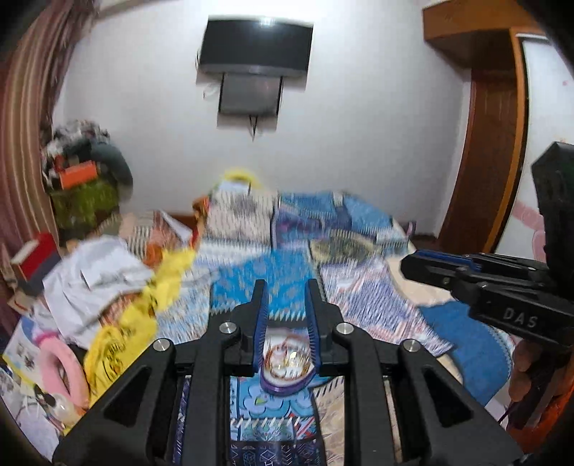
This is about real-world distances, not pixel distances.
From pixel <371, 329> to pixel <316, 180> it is 4.8 feet.
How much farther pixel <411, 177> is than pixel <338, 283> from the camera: 4.3 feet.
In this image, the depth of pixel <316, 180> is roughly 5.5 feet.
